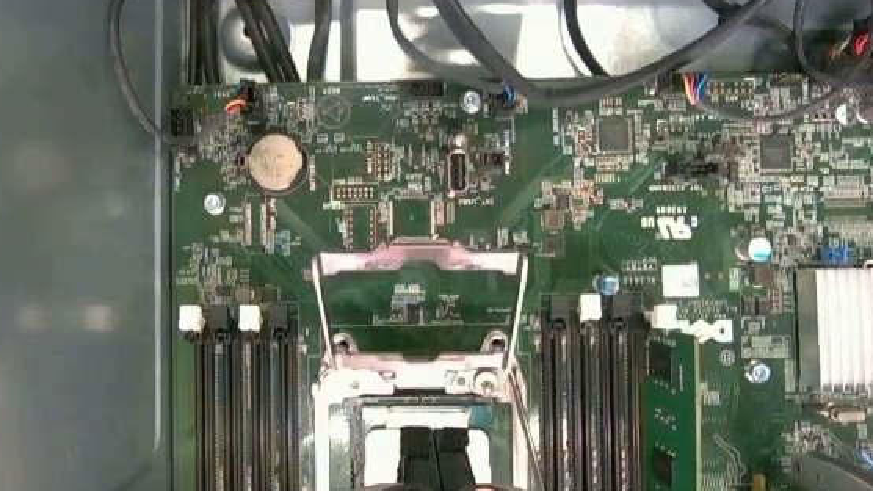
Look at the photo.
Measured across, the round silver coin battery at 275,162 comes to 2.3 cm.
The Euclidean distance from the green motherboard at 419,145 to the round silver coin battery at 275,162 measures 5.2 cm.
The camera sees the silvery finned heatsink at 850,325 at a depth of 20.8 cm.
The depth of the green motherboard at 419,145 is 22.7 cm.
